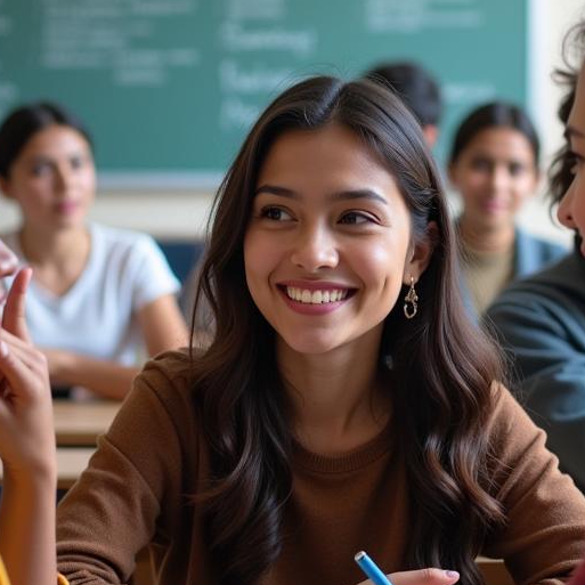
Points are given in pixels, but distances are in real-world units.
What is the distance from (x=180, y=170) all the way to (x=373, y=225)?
3228 millimetres

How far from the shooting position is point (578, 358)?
2451 millimetres

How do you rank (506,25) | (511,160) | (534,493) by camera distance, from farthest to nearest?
(506,25)
(511,160)
(534,493)

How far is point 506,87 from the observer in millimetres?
5043

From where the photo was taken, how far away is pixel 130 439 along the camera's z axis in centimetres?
178

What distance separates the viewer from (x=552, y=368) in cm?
242

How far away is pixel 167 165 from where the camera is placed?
5.03 m

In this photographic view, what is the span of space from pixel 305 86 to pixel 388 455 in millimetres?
471

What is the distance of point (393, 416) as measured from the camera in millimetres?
1888

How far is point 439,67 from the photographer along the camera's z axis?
16.5ft

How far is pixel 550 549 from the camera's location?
172cm

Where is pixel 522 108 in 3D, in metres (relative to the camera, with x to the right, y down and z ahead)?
(0.68, -0.54, 4.42)

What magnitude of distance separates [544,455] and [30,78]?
11.6 feet

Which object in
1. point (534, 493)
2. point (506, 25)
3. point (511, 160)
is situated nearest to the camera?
point (534, 493)

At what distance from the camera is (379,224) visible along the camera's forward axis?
185 centimetres

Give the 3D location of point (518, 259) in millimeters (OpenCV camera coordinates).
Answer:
(605, -89, 4042)

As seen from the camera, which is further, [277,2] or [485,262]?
[277,2]

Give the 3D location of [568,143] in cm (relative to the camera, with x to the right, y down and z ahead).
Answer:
(24, -13, 130)

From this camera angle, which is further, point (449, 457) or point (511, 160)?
point (511, 160)

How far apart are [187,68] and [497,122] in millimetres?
1294

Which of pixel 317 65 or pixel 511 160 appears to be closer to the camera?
pixel 511 160

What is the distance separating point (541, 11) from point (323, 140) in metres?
3.34

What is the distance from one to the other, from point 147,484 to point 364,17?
137 inches
